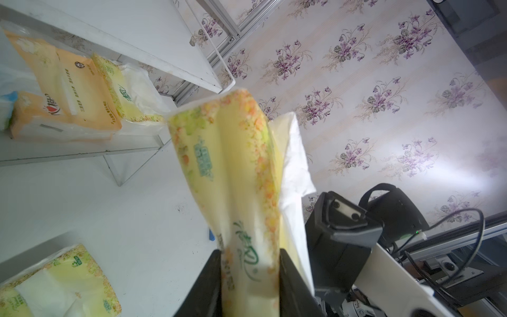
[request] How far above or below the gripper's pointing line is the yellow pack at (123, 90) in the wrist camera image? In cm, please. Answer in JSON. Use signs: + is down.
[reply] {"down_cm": -4.4}
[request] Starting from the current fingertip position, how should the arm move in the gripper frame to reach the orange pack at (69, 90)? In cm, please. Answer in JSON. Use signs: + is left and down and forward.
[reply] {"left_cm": 23.7, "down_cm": -5.5, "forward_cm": 18.1}
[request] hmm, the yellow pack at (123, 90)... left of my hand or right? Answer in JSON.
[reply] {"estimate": "left"}
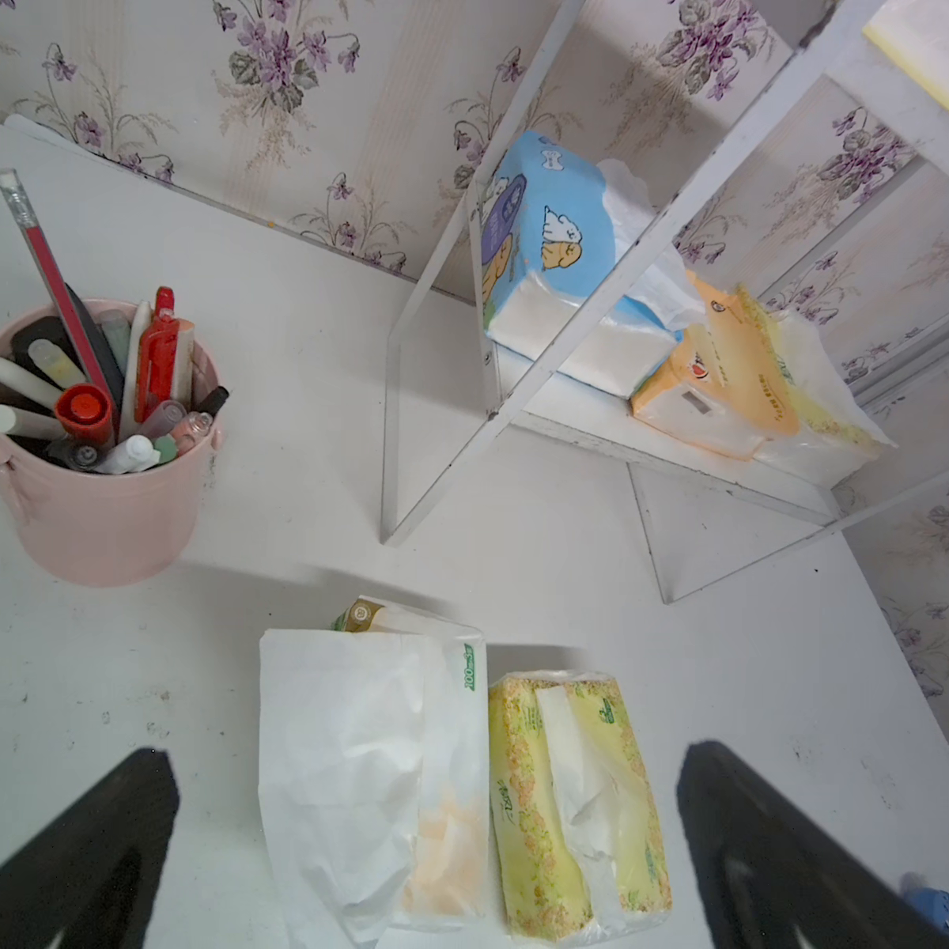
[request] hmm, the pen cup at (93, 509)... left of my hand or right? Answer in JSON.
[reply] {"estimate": "left"}
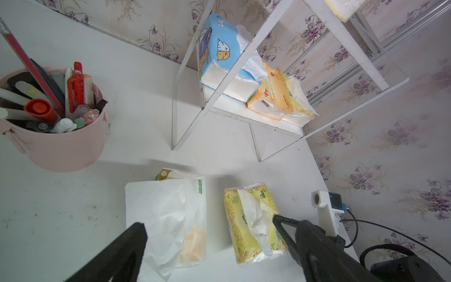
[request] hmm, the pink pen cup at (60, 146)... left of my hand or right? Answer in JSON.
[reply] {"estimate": "left"}
